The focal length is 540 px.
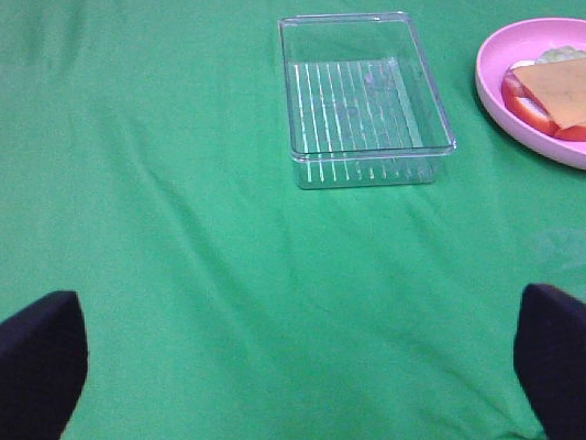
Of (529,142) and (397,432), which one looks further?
(529,142)

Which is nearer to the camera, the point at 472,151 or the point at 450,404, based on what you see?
the point at 450,404

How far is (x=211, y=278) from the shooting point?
0.410 meters

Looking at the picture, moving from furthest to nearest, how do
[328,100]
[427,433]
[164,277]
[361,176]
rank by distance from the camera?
[328,100]
[361,176]
[164,277]
[427,433]

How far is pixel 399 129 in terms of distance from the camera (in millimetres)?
506

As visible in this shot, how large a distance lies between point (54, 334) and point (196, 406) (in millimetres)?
268

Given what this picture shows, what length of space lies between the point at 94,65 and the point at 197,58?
0.105 meters

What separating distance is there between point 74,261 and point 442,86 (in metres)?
0.380

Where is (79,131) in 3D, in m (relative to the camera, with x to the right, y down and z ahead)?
(-0.196, -0.082, 0.500)

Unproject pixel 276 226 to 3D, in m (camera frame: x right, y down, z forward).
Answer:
(-0.013, 0.005, 0.440)

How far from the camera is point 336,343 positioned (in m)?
0.383

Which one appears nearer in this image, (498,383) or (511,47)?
(498,383)

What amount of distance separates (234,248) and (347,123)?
172 mm

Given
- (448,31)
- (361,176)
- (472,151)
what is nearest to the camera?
(361,176)

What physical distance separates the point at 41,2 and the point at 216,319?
460 millimetres

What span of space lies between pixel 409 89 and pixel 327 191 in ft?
0.496

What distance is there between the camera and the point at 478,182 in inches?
18.52

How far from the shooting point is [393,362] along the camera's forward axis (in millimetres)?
375

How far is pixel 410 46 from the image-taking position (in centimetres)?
52.2

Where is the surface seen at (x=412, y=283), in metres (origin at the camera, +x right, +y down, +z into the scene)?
(0.090, 0.047, 0.411)

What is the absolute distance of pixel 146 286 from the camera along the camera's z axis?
16.03 inches

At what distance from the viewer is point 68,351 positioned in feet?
0.375

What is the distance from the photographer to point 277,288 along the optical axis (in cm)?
40.6
